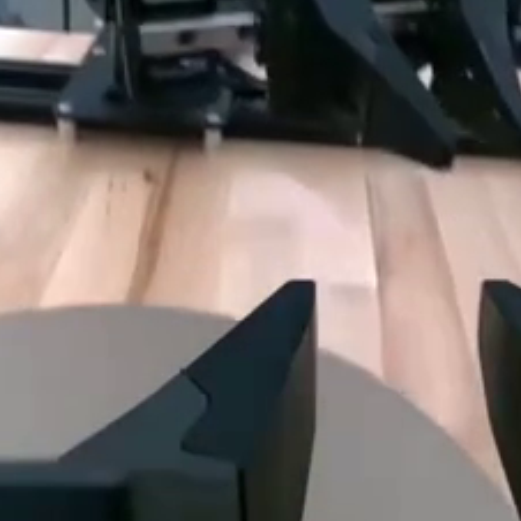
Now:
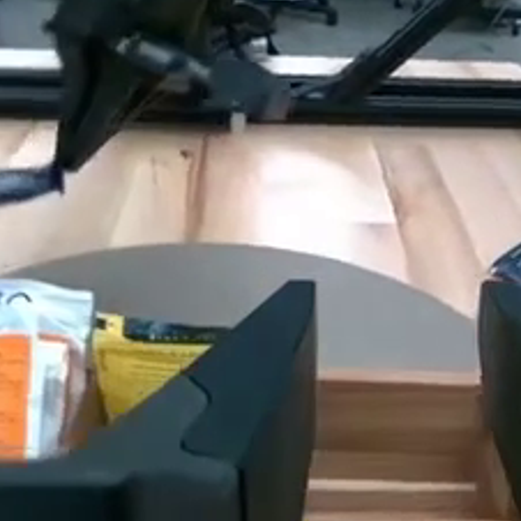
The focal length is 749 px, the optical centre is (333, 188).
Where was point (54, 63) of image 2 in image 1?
[12, 49]
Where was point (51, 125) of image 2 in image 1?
[4, 131]
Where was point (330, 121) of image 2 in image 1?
[319, 138]
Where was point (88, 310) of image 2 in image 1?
out of view
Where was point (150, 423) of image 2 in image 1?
on the gripper
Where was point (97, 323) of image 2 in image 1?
out of view
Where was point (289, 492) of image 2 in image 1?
on the gripper
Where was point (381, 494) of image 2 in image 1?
out of view
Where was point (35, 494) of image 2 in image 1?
on the gripper
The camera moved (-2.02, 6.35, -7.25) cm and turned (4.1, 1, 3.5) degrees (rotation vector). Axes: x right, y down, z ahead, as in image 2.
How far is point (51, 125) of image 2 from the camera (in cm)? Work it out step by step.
Same point in image 1: (4, 131)
Lens distortion: small
Without the rotation = (4, 131) rotated by (-4.1, -1, -3.5) degrees = (-12, 205)
Shift in y = 205 - 125 = 80 px
Pixels from centre = 205 - 188 = 17 px
Depth = (focal length · move down - pixels from centre · move ahead) / shift = (749 · 6.35 - 17 · (-7.25)) / 80 = (4756.15 - (-123.25)) / 80 = 4879.4 / 80 = 61.0 cm
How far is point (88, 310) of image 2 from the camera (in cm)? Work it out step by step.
Same point in image 1: out of view, so can't triangulate
Estimated depth ≈ 28.1 cm
